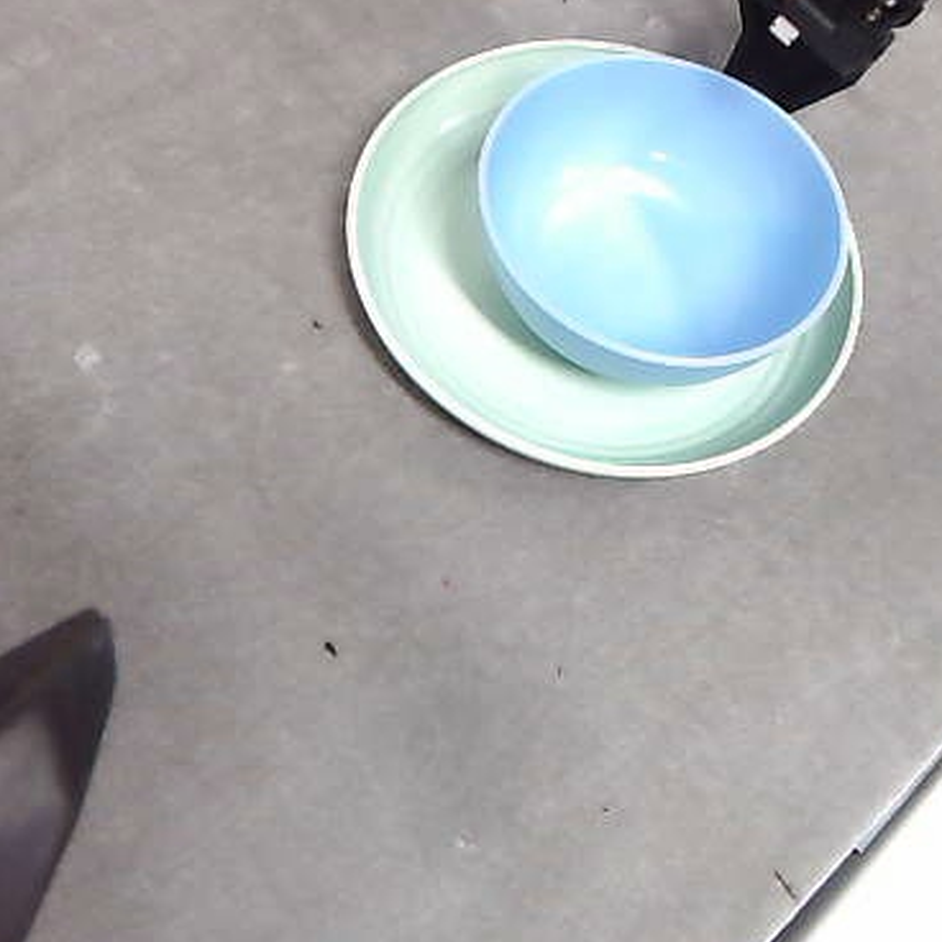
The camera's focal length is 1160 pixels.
tool tip to the plate at (418, 270) along axis = 0.319 metres
forward gap from the gripper tips along the approach axis to the bowl at (664, 208) = 0.361 metres
the plate at (418, 270) side relative to gripper (left/right) = left
L/R of the bowl at (664, 208) w.r.t. gripper = right
